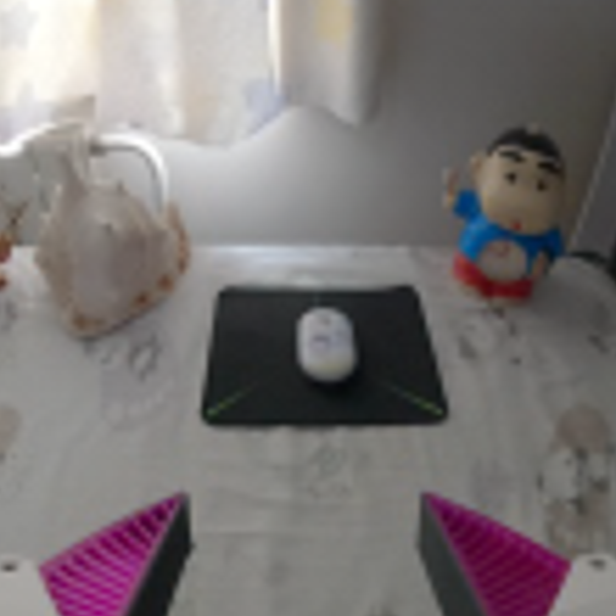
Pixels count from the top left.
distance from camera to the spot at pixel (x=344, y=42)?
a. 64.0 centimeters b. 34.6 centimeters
a
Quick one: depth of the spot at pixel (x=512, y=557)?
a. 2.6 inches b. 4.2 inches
b
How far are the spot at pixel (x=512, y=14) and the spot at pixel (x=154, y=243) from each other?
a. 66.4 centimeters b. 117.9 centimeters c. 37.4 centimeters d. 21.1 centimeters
a
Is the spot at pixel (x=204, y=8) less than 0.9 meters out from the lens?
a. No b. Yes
b
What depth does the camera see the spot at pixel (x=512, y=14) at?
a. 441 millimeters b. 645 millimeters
b
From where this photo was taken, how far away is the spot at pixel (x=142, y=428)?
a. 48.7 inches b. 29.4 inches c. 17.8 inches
c
